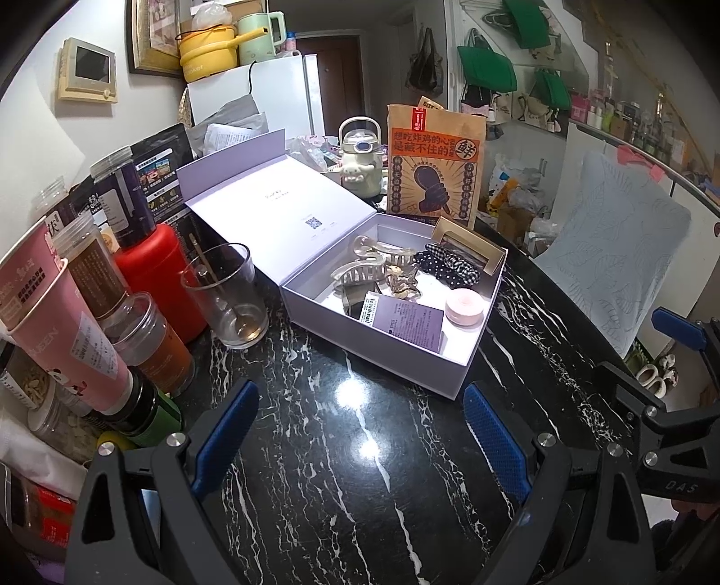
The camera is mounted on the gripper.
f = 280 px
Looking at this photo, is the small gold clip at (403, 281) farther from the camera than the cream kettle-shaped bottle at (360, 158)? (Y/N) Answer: N
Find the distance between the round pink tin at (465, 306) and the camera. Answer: Around 31.9 cm
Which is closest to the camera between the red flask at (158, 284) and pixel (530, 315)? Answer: The red flask at (158, 284)
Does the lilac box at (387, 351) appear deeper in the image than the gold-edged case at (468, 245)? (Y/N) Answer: N
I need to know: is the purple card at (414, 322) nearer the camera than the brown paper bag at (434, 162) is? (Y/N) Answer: Y
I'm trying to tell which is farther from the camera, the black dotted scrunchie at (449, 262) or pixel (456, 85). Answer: Pixel (456, 85)
